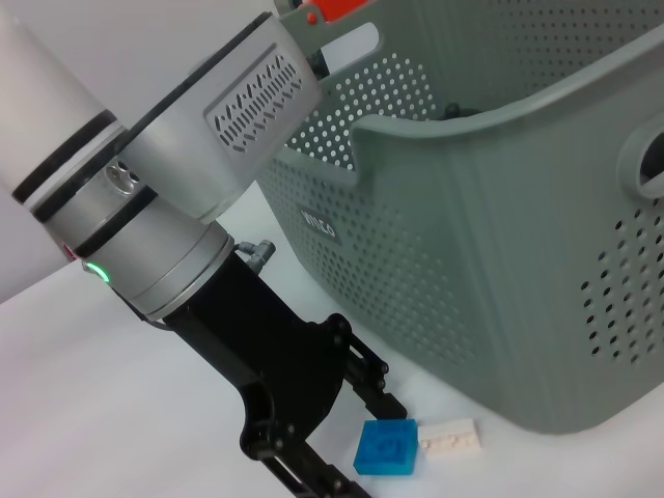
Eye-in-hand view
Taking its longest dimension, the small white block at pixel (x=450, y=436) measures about 33 millimeters.
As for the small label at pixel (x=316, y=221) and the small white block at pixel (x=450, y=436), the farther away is the small label.
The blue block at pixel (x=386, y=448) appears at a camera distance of 356 millimeters.
